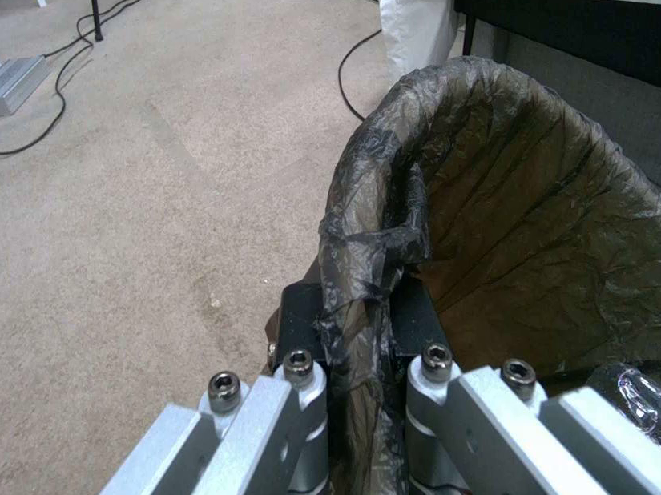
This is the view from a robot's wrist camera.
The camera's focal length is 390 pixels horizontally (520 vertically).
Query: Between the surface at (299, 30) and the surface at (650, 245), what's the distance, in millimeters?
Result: 1379 millimetres
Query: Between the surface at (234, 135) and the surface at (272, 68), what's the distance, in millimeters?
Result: 311 millimetres
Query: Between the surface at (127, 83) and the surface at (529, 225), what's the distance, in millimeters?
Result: 1317 millimetres
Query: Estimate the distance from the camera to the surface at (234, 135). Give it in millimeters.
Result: 1008 millimetres
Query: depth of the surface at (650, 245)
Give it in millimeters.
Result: 165 millimetres
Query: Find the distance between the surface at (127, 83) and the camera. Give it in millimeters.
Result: 1206 millimetres
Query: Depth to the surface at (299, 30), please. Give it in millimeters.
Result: 1390 millimetres
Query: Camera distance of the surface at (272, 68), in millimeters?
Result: 1229 millimetres
